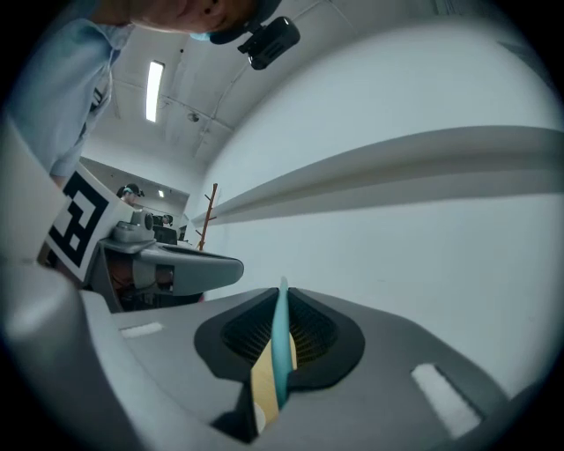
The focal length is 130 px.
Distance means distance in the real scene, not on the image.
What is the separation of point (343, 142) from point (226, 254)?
1.269 meters

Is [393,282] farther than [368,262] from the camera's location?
No

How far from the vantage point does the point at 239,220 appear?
3.960ft

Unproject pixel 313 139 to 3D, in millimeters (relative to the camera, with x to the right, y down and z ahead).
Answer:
(135, -377, 535)

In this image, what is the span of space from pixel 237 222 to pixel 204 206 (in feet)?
3.696

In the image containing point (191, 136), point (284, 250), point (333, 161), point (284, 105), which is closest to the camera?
point (333, 161)

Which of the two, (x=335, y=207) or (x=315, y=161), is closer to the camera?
(x=315, y=161)

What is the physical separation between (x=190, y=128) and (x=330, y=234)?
3.530 meters

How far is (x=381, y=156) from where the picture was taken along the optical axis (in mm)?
380

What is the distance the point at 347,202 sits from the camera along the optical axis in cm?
52.9

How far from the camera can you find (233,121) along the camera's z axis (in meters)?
2.083

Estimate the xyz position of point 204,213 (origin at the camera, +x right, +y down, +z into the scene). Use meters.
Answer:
(-1.134, -0.137, 1.764)

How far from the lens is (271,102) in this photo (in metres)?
1.149

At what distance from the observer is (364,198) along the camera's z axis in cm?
48.0

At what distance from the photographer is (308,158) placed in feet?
1.726

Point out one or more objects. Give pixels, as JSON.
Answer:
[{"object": "straw", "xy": [280, 352]}]

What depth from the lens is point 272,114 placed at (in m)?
0.989

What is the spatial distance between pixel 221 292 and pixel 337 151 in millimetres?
1385
